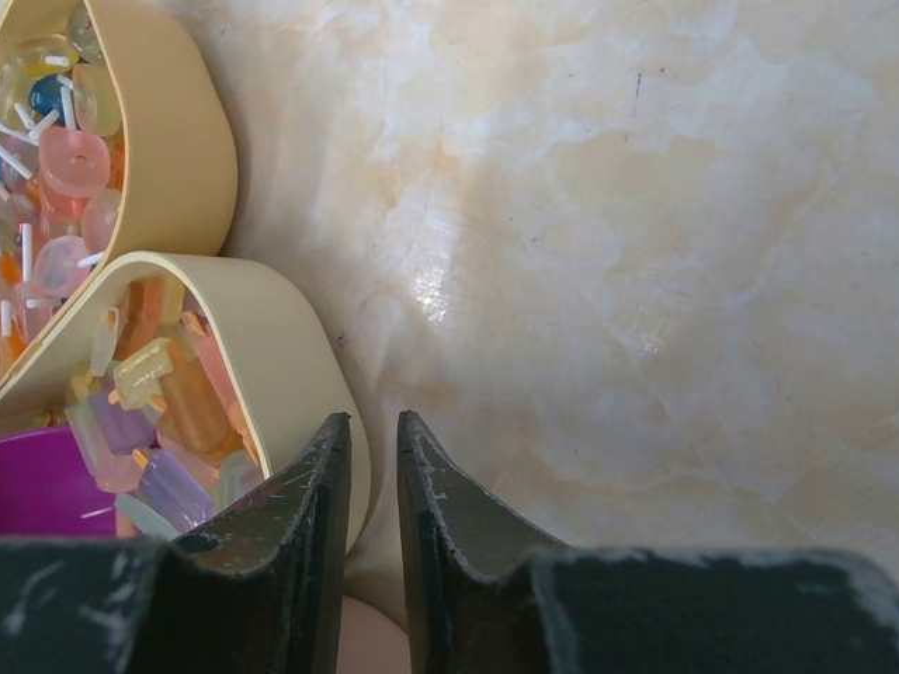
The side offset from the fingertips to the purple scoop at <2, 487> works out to 130 millimetres to the left.
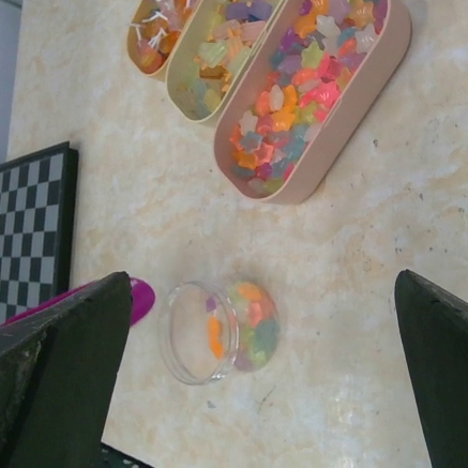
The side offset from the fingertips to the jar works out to 39 millimetres to the left.
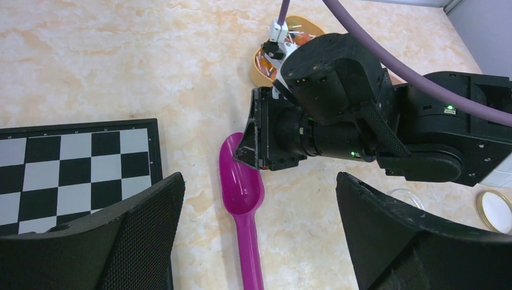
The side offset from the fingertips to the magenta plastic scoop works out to 28 millimetres to the left.
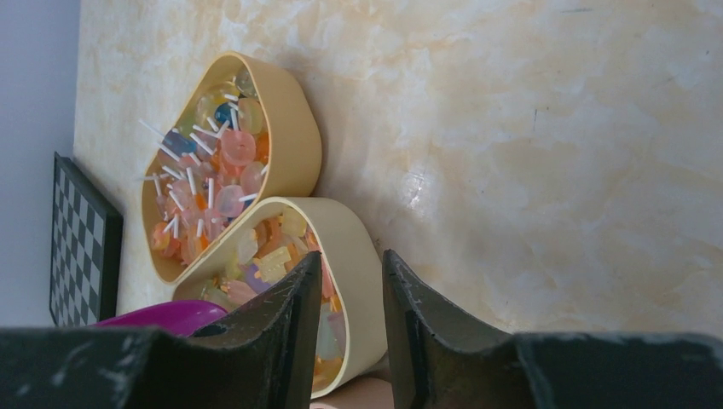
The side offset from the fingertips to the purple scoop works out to 107 millimetres to the left.
